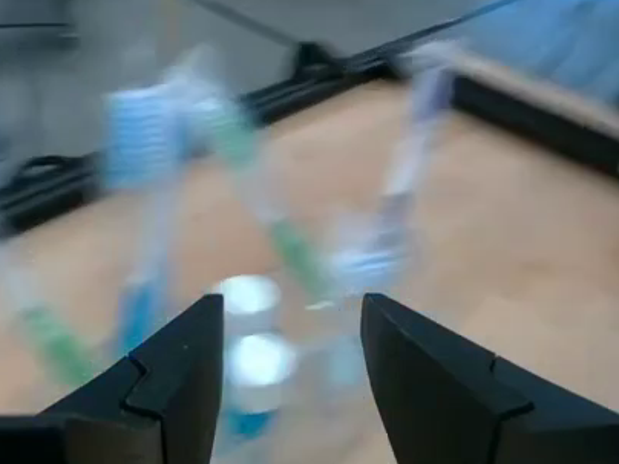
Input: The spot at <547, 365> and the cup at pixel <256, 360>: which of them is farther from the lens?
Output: The spot at <547, 365>.
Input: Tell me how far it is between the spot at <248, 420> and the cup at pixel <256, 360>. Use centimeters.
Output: Approximately 2.4 cm.
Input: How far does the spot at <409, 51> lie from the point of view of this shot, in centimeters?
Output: Approximately 63.6 cm.
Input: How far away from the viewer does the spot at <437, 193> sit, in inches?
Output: Approximately 17.6 in.
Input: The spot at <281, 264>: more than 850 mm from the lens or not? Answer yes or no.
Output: No.
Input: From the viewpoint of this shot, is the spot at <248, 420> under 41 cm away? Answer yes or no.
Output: Yes.
